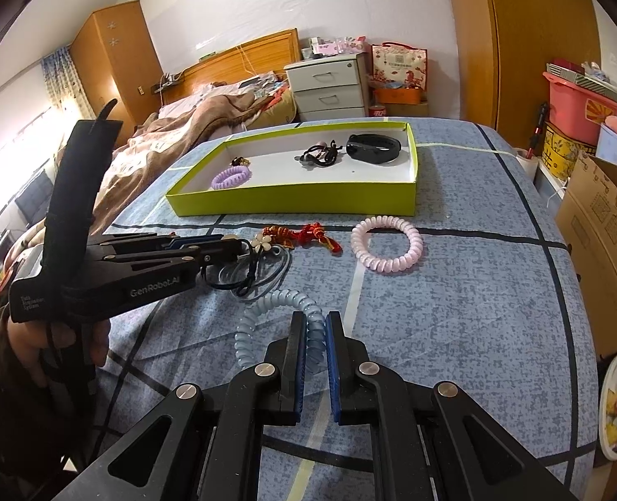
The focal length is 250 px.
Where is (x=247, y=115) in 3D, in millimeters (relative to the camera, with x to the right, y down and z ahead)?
(-285, -631, 1049)

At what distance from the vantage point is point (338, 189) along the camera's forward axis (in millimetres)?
200

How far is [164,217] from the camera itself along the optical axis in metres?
0.30

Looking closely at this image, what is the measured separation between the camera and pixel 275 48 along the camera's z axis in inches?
52.76

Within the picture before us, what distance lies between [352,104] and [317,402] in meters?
1.41

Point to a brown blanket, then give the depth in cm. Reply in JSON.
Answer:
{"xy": [183, 119], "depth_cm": 122.5}

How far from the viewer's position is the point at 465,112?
1.15 m

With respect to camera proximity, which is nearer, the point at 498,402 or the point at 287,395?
the point at 287,395

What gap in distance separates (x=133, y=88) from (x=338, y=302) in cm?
259.2

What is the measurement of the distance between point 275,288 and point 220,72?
6.962 ft

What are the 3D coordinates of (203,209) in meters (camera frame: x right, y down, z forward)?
(-0.117, -0.046, 0.266)

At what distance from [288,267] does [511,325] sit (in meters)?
0.16

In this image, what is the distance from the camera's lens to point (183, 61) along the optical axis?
1.62 m

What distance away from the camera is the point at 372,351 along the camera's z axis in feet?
0.43

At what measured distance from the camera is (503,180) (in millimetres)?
204

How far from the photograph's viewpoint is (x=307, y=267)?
0.609 feet

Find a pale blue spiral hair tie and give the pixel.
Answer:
(274, 299)

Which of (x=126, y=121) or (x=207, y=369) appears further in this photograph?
(x=126, y=121)

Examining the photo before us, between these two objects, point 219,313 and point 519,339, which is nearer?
point 519,339
